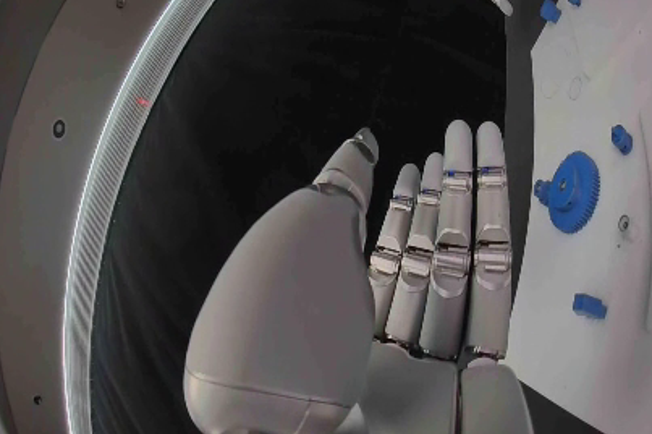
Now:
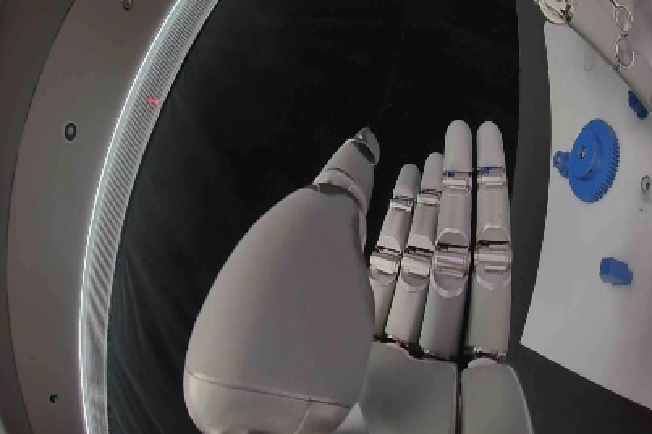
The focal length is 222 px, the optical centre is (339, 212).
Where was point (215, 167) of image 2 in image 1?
[203, 173]
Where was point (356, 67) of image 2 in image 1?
[346, 81]
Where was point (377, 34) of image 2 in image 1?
[368, 49]
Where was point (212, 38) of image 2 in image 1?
[205, 41]
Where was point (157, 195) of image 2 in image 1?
[144, 197]
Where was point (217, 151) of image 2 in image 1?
[205, 157]
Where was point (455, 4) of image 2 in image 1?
[446, 22]
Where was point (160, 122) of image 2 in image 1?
[150, 123]
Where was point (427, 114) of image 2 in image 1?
[414, 131]
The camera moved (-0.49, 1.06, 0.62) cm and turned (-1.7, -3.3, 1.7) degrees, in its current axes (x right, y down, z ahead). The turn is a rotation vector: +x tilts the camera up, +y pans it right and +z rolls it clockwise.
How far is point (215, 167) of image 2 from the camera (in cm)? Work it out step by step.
In image 1: (203, 173)
Lens distortion: too large to triangulate
Estimated depth: about 68.2 cm
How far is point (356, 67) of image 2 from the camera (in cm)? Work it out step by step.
In image 1: (346, 81)
Lens distortion: too large to triangulate
Estimated depth: about 59.8 cm
